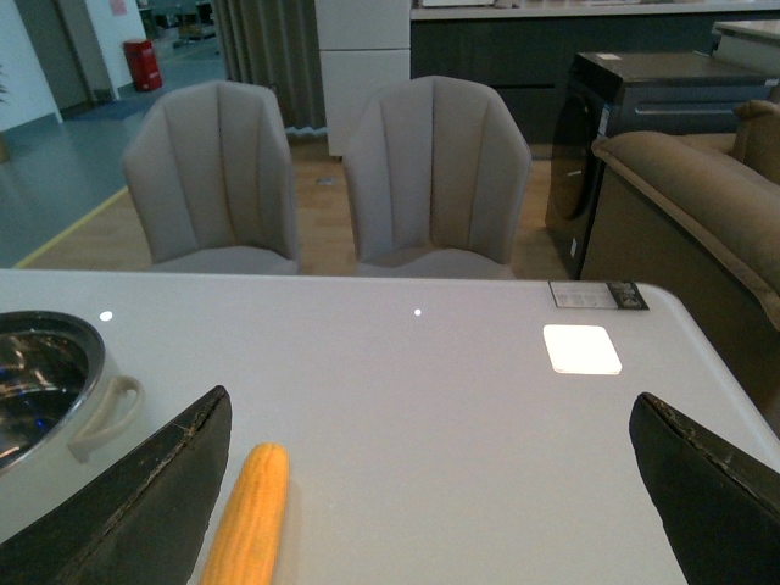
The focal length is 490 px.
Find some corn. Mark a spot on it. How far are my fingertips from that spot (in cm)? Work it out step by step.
Where the fingertips would meet: pixel (428, 407), depth ≈ 10.0 cm
Corn: pixel (250, 513), depth ≈ 38.8 cm
Ahead = object depth - fingertip depth = 38.8 - 10.0 = 28.8 cm
Right of the fingertips ≈ -12.0 cm
Down from the fingertips ≈ 15.1 cm
Distance = sqrt(ahead^2 + right^2 + down^2) = sqrt(28.8^2 + (-12.0)^2 + 15.1^2) = 34.7 cm
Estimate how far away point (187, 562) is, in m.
0.084
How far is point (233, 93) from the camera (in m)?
1.186
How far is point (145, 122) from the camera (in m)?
1.205
